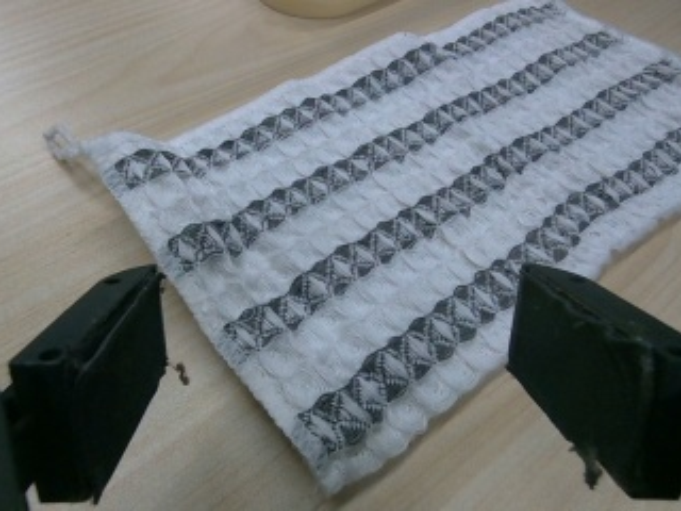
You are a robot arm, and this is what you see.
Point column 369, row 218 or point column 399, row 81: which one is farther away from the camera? point column 399, row 81
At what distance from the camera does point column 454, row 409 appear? about 0.131 m
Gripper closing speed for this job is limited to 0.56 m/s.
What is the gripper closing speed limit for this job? 0.56 m/s
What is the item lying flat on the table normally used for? It looks like a small towel, which is normally used for drying or wiping things.
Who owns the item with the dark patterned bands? The photo can't show that.
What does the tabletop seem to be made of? It seems to be made of light wood or a wood-look laminate.
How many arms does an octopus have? Eight arms
